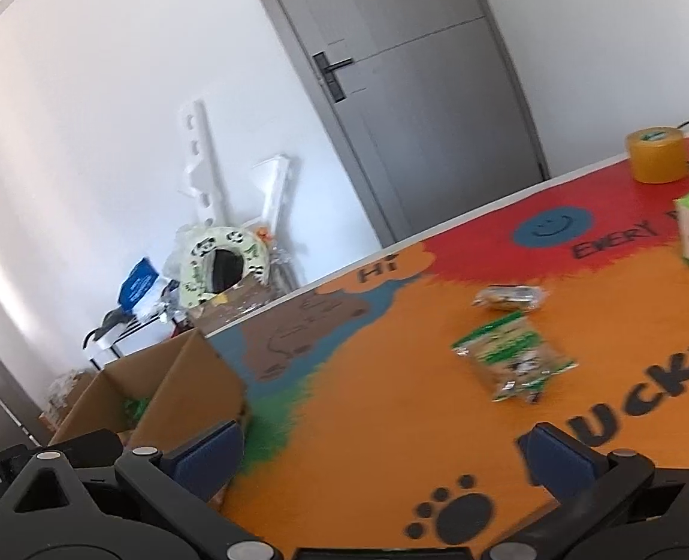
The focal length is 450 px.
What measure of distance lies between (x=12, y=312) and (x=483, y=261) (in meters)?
2.745

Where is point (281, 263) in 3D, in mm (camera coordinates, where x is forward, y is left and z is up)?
(1922, 272, 73)

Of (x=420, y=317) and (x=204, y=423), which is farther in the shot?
(x=420, y=317)

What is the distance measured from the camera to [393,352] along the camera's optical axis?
0.390 meters

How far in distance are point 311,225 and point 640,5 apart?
156.8cm

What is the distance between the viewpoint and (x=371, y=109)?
179.3cm

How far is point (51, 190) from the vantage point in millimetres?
1877

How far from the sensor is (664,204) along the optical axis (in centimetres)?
38.2

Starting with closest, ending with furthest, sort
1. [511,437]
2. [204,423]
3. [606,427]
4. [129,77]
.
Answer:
1. [606,427]
2. [511,437]
3. [204,423]
4. [129,77]

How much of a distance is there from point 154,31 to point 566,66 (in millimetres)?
1643

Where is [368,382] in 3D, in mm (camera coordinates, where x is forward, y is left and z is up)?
(369, -19, -85)

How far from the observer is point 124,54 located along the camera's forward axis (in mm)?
1644

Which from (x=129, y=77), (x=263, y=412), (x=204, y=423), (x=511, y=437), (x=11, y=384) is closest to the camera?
(x=511, y=437)

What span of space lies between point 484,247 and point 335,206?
1.523 metres

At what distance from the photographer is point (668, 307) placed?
0.269 m

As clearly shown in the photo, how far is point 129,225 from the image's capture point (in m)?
1.972

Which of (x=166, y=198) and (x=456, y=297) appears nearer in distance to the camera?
(x=456, y=297)

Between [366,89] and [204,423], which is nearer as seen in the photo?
[204,423]

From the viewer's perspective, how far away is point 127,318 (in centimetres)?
205.4

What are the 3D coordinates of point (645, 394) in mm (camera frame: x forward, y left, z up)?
(222, -183, -67)

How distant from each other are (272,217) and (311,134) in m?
0.386

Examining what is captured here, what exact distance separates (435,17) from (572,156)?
0.804 meters

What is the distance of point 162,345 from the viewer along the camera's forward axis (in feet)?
1.272
